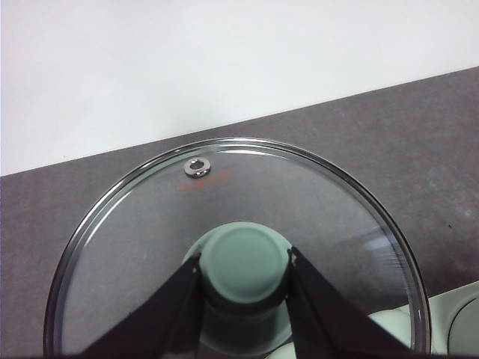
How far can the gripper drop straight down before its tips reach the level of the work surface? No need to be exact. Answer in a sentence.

The drop is 325 mm.

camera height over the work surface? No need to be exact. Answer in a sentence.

It's 443 mm up.

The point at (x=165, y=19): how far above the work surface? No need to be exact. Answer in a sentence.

Its height is 201 mm.

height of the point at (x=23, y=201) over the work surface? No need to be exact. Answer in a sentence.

Its height is 0 mm.

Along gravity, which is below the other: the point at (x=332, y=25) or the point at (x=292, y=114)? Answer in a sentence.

It's the point at (x=292, y=114).

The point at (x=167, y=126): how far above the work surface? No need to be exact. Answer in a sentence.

It's 26 mm up.

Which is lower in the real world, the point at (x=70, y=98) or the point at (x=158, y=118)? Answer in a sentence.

The point at (x=158, y=118) is lower.

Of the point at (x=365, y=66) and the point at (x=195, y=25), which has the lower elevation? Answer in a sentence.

It's the point at (x=365, y=66).

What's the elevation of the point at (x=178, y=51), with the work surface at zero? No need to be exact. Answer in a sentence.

Its height is 156 mm.

